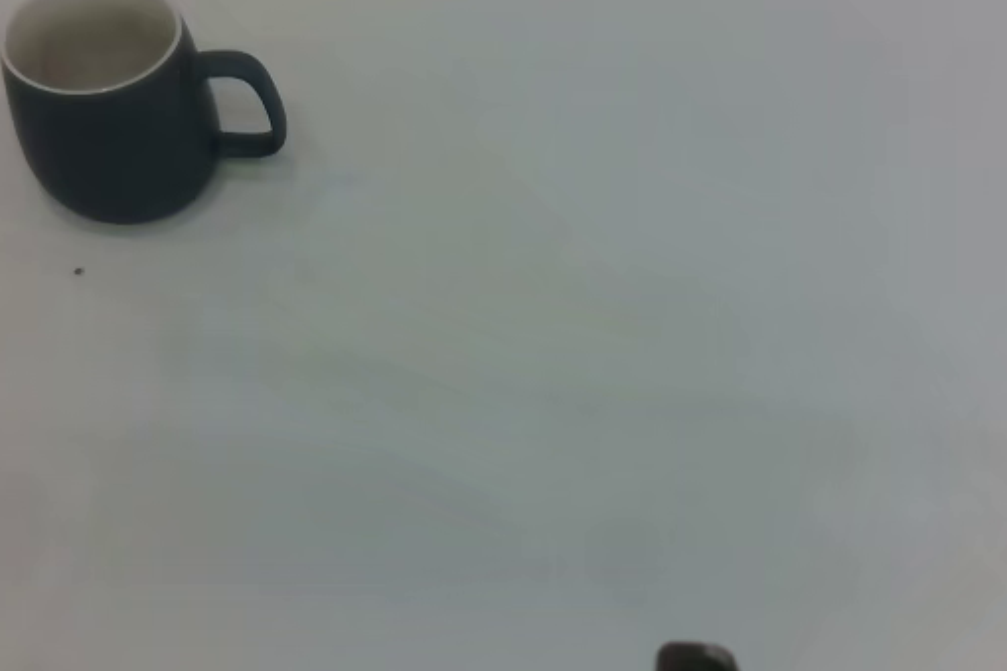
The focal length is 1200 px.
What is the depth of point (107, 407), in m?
0.553
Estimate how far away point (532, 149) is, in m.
0.644
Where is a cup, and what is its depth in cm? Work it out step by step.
Pixel: (105, 72)
Edges: (24, 153), (197, 49)
Size in pixels = √((197 - 24)² + (153 - 49)²) = 202 px
Real size ≈ 9.8 cm
Depth = focal length × real size / size in pixels = 1200 × 9.8 / 202 = 58.2 cm
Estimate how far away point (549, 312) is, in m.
0.588
